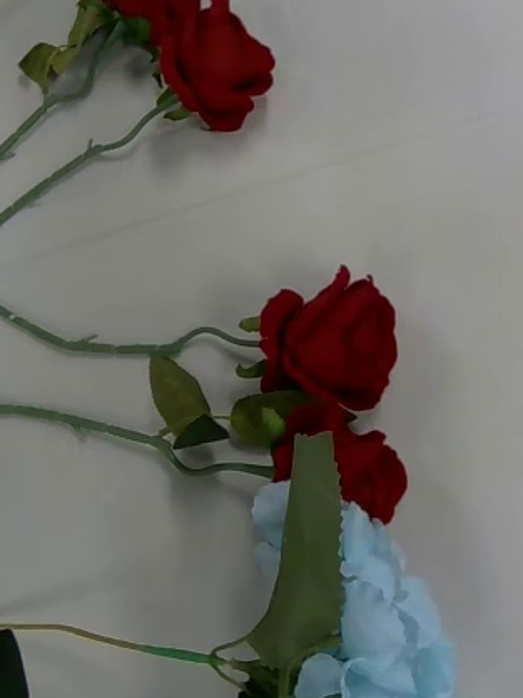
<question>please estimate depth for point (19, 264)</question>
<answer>47.3 cm</answer>
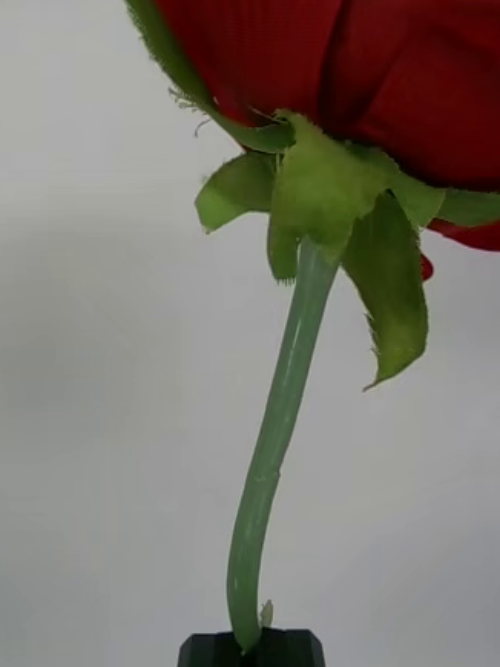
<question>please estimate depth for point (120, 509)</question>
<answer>27.3 cm</answer>
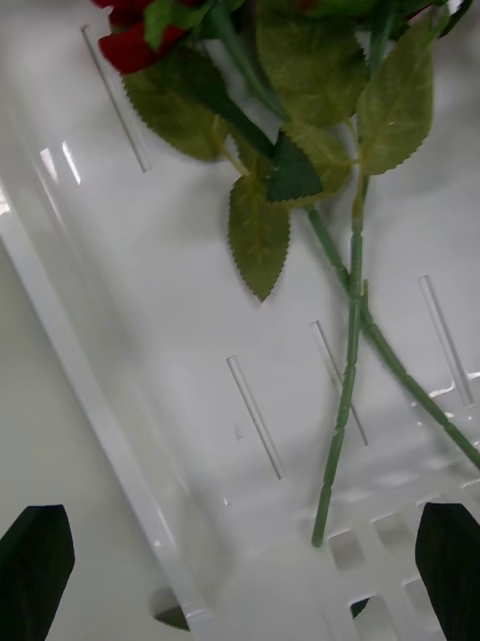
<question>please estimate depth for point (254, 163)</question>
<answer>18.2 cm</answer>
